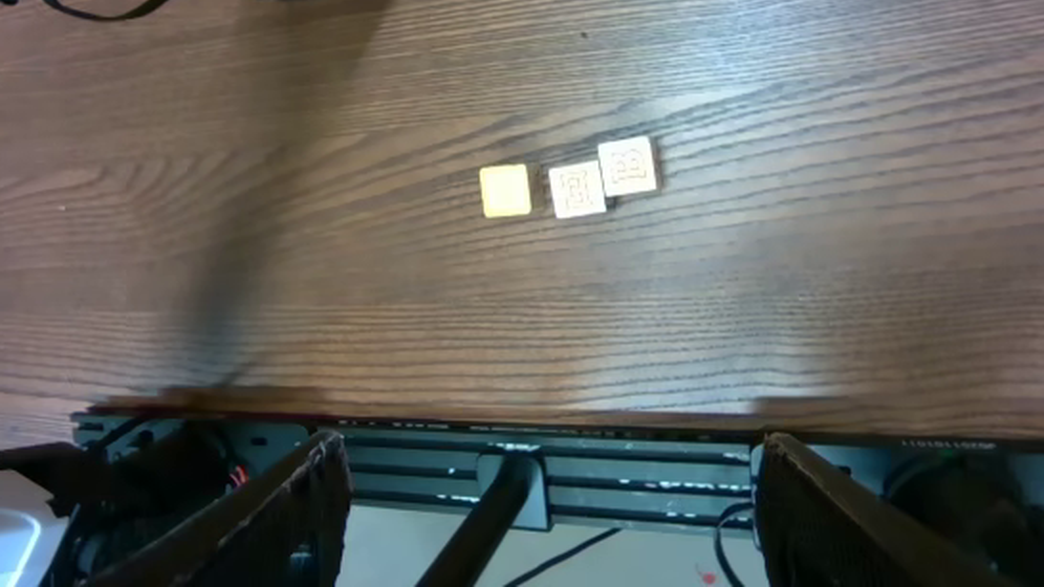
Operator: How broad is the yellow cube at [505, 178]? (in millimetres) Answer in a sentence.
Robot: The yellow cube at [505, 178] is roughly 29 millimetres across.
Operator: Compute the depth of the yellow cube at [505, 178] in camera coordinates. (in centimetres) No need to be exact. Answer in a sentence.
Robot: Along the camera's viewing axis, the yellow cube at [505, 178] is 37 centimetres out.
